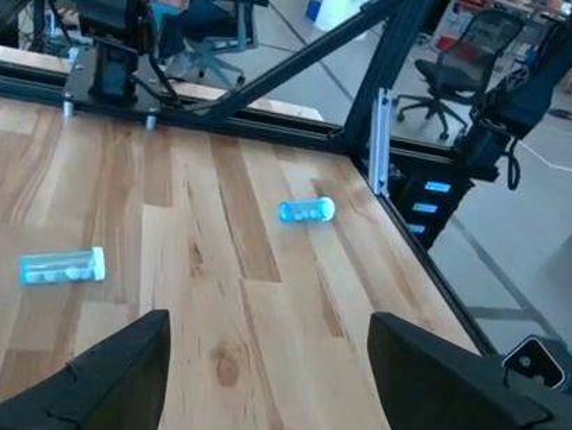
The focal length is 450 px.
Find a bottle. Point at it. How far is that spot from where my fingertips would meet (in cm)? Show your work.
Where the fingertips would meet: at (279, 334), depth ≈ 11.0 cm
Bottle: at (71, 265), depth ≈ 36.1 cm
Ahead = object depth - fingertip depth = 36.1 - 11.0 = 25.1 cm
Right of the fingertips ≈ -14.2 cm
Down from the fingertips ≈ -1.0 cm
Distance = sqrt(ahead^2 + right^2 + down^2) = sqrt(25.1^2 + (-14.2)^2 + (-1.0)^2) = 28.9 cm
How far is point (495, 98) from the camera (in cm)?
69.2
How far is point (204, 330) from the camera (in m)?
0.361
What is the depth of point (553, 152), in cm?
416.4
